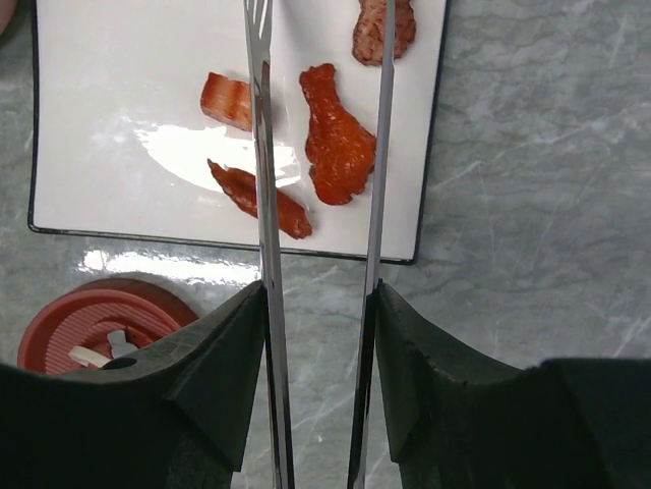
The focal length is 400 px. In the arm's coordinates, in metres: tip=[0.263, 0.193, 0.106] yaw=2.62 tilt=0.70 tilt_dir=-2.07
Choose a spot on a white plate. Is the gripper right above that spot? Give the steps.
White plate: at (127, 140)
Where the gripper would land: (328, 251)
Gap right in the image ≈ -0.111 m
Gap up in the image ≈ 0.062 m
Image right, in the arm's axes = (cos(yaw), sin(yaw)) = (cos(2.62), sin(2.62)) = (-0.867, 0.498)
Image up, in the arm's axes = (-sin(yaw), cos(yaw)) = (-0.498, -0.867)
Move = gap right * image right + gap up * image up = -0.111 * (-0.867, 0.498) + 0.062 * (-0.498, -0.867) = (0.065, -0.109) m
Goal = tip + move = (0.263, 0.193) + (0.065, -0.109) = (0.328, 0.084) m
Distance to move = sqrt(0.065^2 + (-0.109)^2) = 0.127 m
Lined up (within 0.02 m)? 0.127 >= 0.02, so no
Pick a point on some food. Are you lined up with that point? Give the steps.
Food: at (340, 148)
Where the gripper would land: (328, 251)
Gap right in the image ≈ 0.007 m
Gap up in the image ≈ 0.056 m
Image right, in the arm's axes = (cos(yaw), sin(yaw)) = (cos(2.62), sin(2.62)) = (-0.867, 0.498)
Image up, in the arm's axes = (-sin(yaw), cos(yaw)) = (-0.498, -0.867)
Move = gap right * image right + gap up * image up = 0.007 * (-0.867, 0.498) + 0.056 * (-0.498, -0.867) = (-0.034, -0.045) m
Goal = tip + move = (0.263, 0.193) + (-0.034, -0.045) = (0.229, 0.148) m
Distance to move = sqrt((-0.034)^2 + (-0.045)^2) = 0.056 m
Lined up (within 0.02 m)? 0.056 >= 0.02, so no
